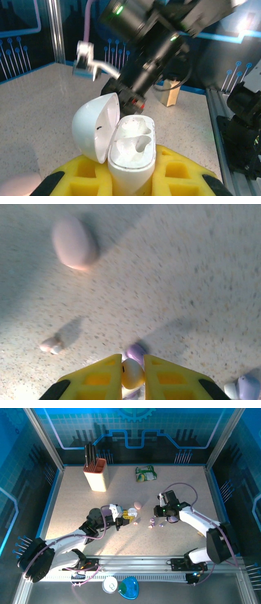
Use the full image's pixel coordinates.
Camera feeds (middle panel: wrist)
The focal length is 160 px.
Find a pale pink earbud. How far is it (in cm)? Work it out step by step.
Pixel: (50, 345)
Endpoints: (42, 342), (62, 347)
Size in pixels = √((62 − 42)² + (347 − 342)²) = 21 px
Actual size ≈ 2.5 cm
Distance from the camera = focal length × actual size ÷ size in pixels = 160 × 2.5 ÷ 21 = 19.0 cm
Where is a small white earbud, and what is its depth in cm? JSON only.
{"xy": [133, 374], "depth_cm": 8.6}
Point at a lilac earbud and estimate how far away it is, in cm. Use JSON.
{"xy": [136, 351], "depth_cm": 15.7}
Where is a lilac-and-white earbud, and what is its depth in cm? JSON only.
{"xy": [244, 385], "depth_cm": 12.7}
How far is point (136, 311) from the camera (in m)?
0.169
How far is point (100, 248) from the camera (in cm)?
18.6
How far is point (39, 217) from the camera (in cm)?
21.9
